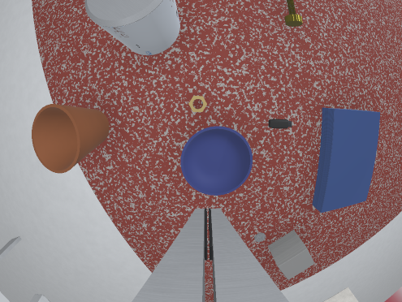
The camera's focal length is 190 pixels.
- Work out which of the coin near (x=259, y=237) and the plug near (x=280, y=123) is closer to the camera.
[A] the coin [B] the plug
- [B] the plug
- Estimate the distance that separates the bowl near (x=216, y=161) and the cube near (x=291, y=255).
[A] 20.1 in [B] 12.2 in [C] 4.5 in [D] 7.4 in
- [D] 7.4 in
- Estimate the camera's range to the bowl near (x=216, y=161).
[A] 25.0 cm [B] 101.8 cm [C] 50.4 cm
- [A] 25.0 cm
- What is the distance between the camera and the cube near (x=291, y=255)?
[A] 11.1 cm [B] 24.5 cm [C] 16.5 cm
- [B] 24.5 cm
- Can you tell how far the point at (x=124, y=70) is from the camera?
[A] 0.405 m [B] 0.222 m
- [B] 0.222 m
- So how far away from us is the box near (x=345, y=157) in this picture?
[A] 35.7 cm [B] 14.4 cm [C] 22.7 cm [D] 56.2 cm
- [C] 22.7 cm
